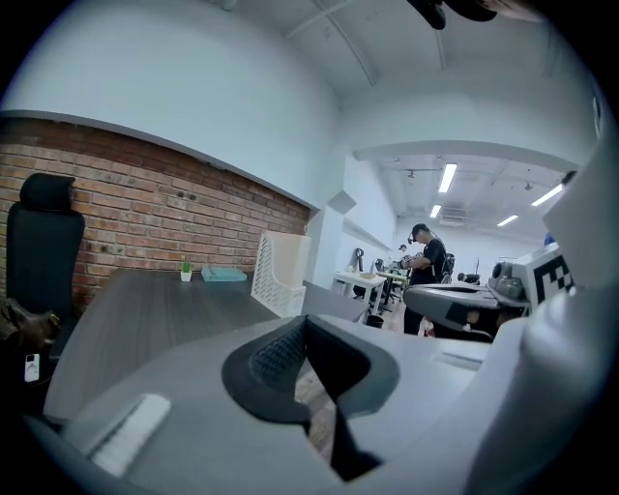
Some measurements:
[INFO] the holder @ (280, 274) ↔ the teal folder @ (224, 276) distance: 43cm
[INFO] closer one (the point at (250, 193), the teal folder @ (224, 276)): the teal folder @ (224, 276)
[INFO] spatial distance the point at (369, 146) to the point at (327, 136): 47cm
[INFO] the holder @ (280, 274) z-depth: 55cm
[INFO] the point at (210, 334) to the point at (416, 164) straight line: 388cm
